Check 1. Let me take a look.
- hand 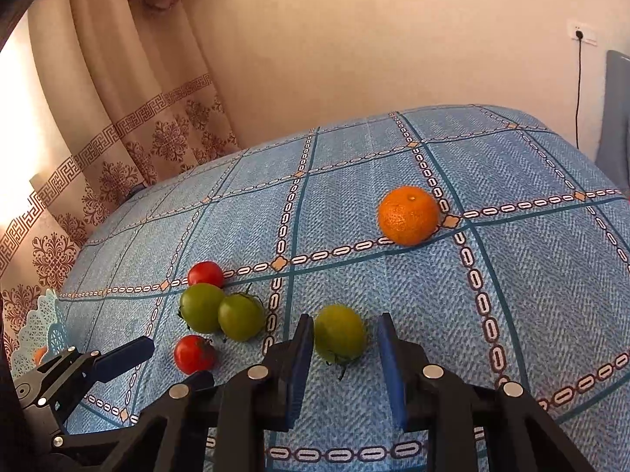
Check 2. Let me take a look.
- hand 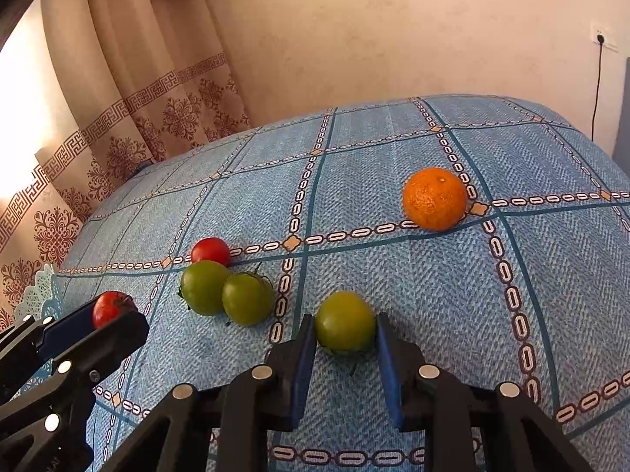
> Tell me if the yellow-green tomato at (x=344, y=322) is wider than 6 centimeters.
Nope.
